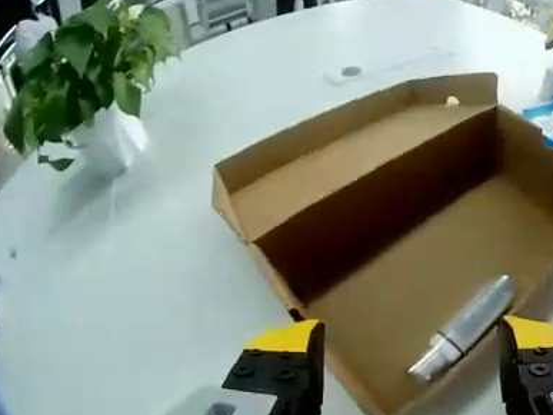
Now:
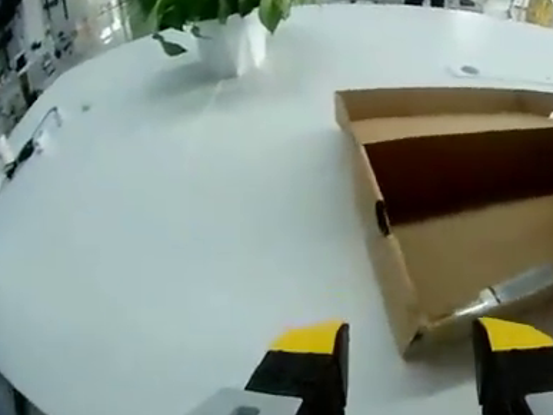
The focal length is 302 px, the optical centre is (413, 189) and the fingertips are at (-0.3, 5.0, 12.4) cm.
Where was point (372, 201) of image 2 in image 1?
[283, 304]
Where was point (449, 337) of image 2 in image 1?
[420, 398]
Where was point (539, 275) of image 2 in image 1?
[493, 298]
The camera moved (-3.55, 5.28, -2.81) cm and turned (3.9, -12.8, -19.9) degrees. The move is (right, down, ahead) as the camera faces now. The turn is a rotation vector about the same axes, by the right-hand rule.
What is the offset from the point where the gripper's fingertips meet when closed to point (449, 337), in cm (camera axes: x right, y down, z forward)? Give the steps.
Same point in image 1: (420, 398)
Lens distortion: too large to triangulate
Depth ≈ 19.4 cm
Right of the camera ≈ 2.5 cm
Down from the camera ≈ 10.4 cm
From the fingertips = (right, down, depth) - fingertips = (2.5, 10.4, 19.4) - (-0.3, 5.0, 12.4) = (2.8, 5.4, 7.0) cm
Between the fingers? no
